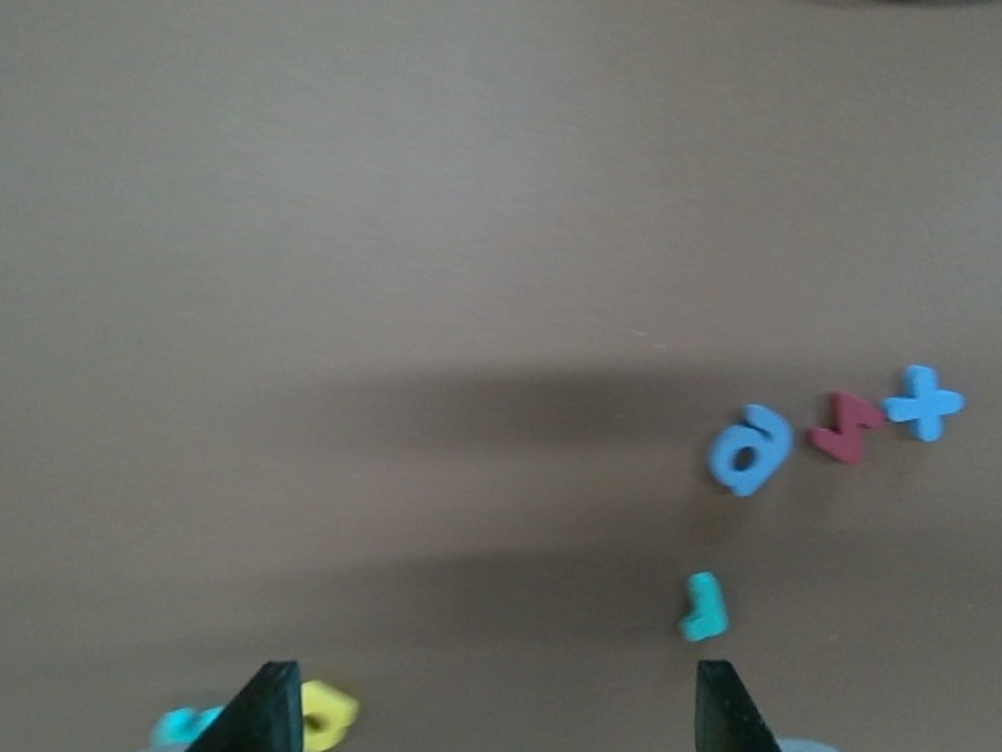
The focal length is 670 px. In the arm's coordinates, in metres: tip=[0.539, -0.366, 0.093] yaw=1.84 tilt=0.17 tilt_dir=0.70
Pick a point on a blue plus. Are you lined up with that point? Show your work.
Blue plus: at (926, 401)
Where the gripper would land: (497, 516)
Error right in the picture ~ 0.168 m
Error up in the picture ~ 0.042 m
Picture right, in the arm's axes = (cos(yaw), sin(yaw)) = (cos(1.84), sin(1.84)) = (-0.266, 0.964)
Picture up, in the arm's axes = (-sin(yaw), cos(yaw)) = (-0.964, -0.266)
Move = error right * picture right + error up * picture up = 0.168 * (-0.266, 0.964) + 0.042 * (-0.964, -0.266) = (-0.085, 0.151) m
Target = tip + move = (0.539, -0.366) + (-0.085, 0.151) = (0.454, -0.215) m
Distance to move = sqrt((-0.085)**2 + 0.151**2) = 0.173 m
Lined up (within 0.02 m)? 0.173 >= 0.02, so no
